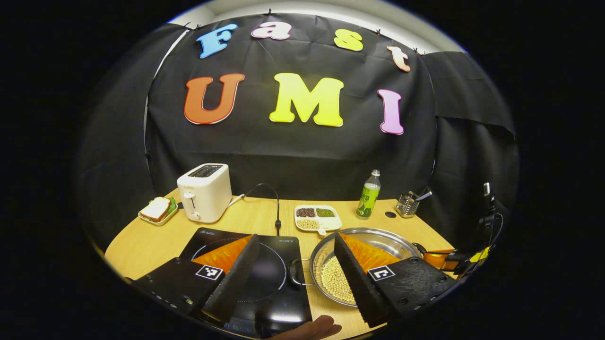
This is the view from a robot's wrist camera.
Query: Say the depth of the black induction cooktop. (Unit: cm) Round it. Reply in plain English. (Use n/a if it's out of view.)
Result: The depth is 22 centimetres.
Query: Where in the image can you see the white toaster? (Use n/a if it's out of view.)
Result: column 203, row 191
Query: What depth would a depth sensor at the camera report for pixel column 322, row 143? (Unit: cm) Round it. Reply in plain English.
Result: Roughly 70 centimetres.
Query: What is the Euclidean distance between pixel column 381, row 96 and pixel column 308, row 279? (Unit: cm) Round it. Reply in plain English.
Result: Just about 90 centimetres.
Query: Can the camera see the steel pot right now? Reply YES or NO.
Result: YES
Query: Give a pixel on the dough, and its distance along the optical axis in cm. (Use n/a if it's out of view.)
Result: n/a
